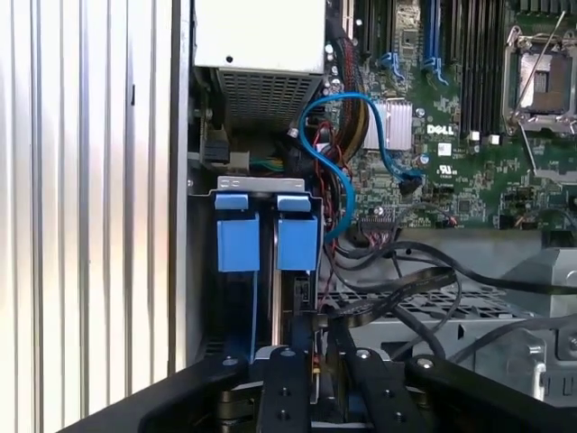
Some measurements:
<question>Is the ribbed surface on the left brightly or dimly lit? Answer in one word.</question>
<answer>Brightly</answer>
<question>How far from the camera would you say the spot at (x=444, y=308) is?</question>
<answer>28.5 centimetres.</answer>
<question>Quick one: depth of the perforated bay wall at pixel (x=433, y=307)?</question>
<answer>28.7 centimetres.</answer>
<question>Is the spot at (x=225, y=142) less than 10 centimetres out from the lens?</question>
<answer>No.</answer>
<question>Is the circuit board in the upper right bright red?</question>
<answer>No, the circuit board is green.</answer>
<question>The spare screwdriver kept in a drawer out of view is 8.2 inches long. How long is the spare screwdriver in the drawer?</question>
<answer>The spare screwdriver is 8.2 inches long.</answer>
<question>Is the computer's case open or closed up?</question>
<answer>Open, with the insides exposed</answer>
